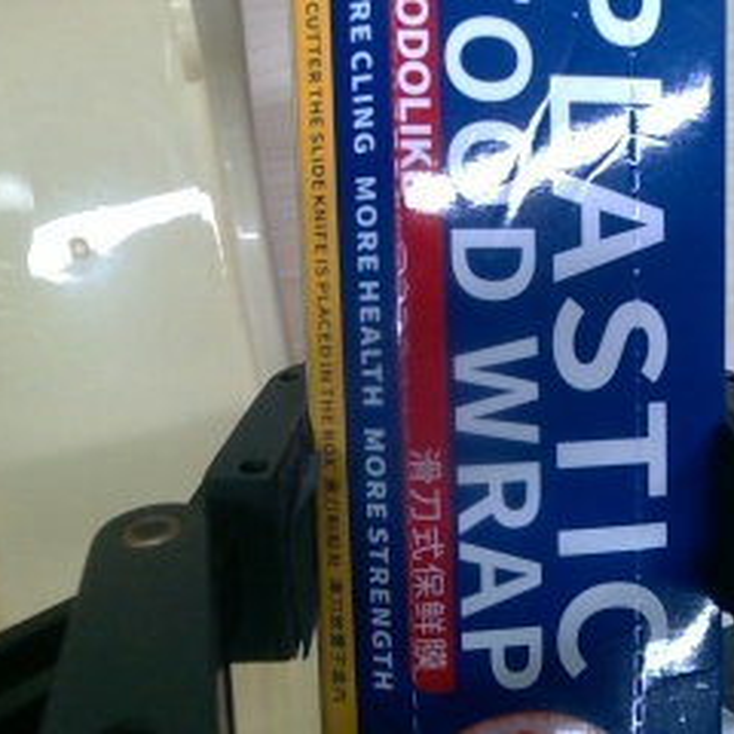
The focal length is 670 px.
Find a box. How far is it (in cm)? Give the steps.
Position in the image: (512, 123)
Opposite edges: (310, 367), (723, 367)
Apparent size = 723 - 310 = 413 px
Actual size ~ 5.2 cm
Distance from the camera = focal length * actual size / apparent size = 670 * 5.2 / 413 = 8.4 cm
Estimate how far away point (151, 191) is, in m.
0.316
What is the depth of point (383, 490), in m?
0.081
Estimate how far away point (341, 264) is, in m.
0.080
